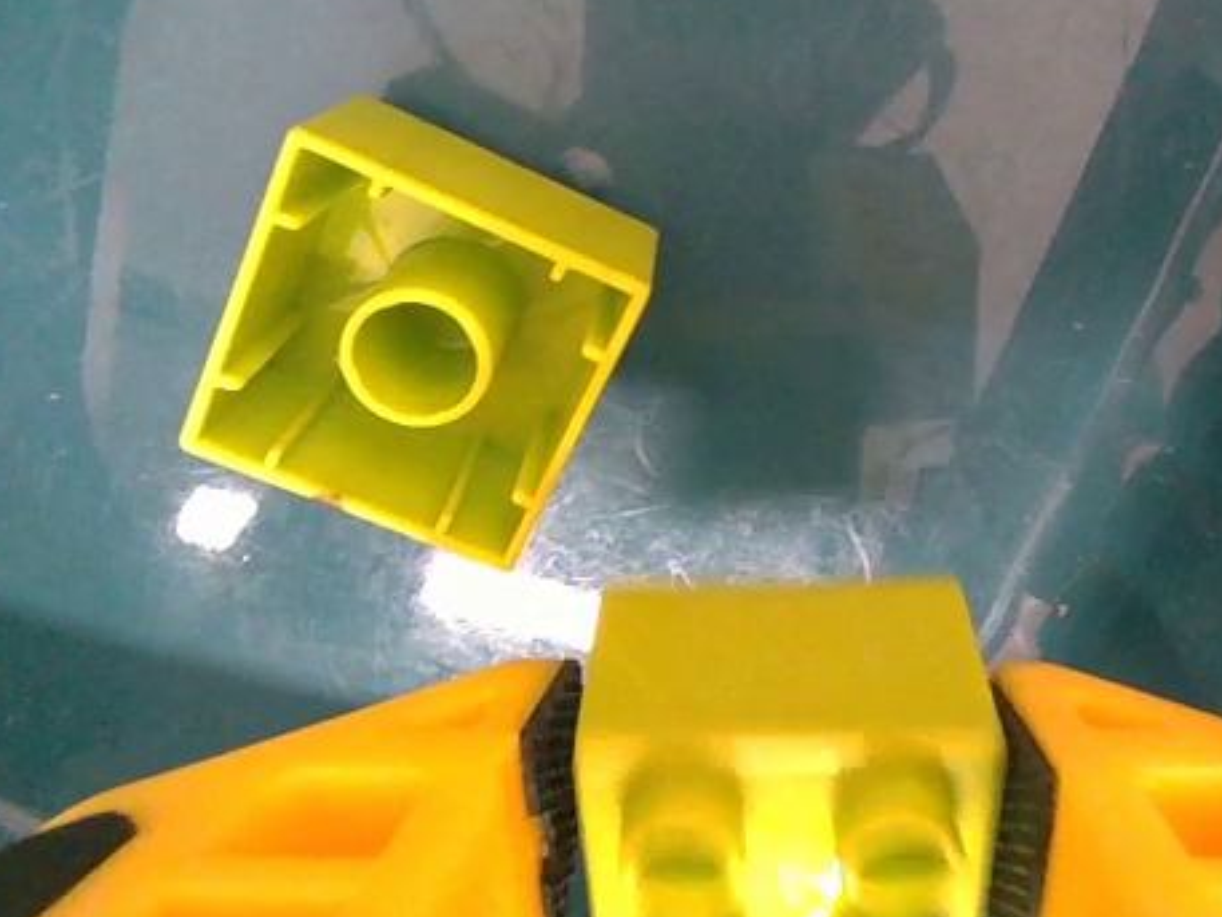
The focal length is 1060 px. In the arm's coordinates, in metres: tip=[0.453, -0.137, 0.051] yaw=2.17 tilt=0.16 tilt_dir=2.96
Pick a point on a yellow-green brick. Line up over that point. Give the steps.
Yellow-green brick: pixel (774, 768)
Going straight down, the gripper lands at: (778, 709)
Offset right in the image ≈ -0.002 m
Offset up in the image ≈ 0.008 m (as if seen from straight overhead; perspective puts the point's pixel below the landing spot)
Image right, in the arm's axes = (cos(yaw), sin(yaw)) = (cos(2.17), sin(2.17)) = (-0.564, 0.826)
Image up, in the arm's axes = (-sin(yaw), cos(yaw)) = (-0.826, -0.564)
Move = offset right · image right + offset up · image up = -0.002 · (-0.564, 0.826) + 0.008 · (-0.826, -0.564) = (-0.005, -0.006) m
New position = tip + move = (0.453, -0.137) + (-0.005, -0.006) = (0.448, -0.143) m
Length of the move = √((-0.005)² + (-0.006)²) = 0.008 m
Lined up before the move (within 0.02 m)? 0.008 < 0.02, so yes
